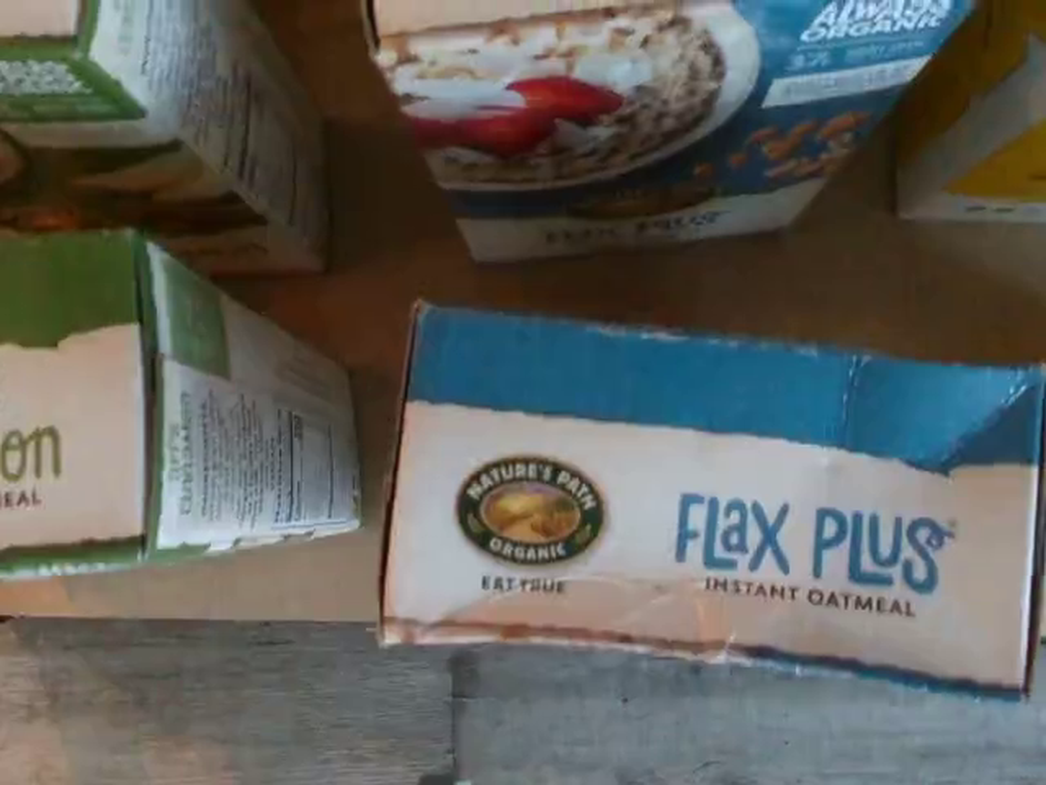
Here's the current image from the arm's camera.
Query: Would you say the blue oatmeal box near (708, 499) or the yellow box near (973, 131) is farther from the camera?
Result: The yellow box.
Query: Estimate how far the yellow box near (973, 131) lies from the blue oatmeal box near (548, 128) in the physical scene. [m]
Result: Around 0.158 metres.
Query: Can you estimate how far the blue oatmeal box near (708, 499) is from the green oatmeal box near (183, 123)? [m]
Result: Around 0.160 metres.
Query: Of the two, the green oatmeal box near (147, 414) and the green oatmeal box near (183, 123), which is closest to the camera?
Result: The green oatmeal box near (147, 414).
